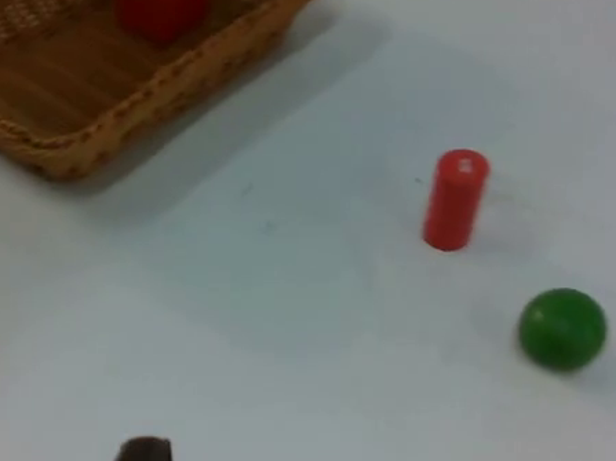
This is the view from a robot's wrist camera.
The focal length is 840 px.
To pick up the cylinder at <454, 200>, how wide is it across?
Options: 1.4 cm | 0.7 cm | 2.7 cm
2.7 cm
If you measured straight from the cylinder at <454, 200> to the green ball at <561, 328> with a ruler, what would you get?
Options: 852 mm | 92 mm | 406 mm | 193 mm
92 mm
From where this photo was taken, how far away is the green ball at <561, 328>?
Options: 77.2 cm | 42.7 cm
42.7 cm
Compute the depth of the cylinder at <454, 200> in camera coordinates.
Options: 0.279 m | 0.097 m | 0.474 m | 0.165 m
0.474 m
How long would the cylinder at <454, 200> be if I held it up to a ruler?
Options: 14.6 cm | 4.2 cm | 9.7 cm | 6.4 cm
6.4 cm
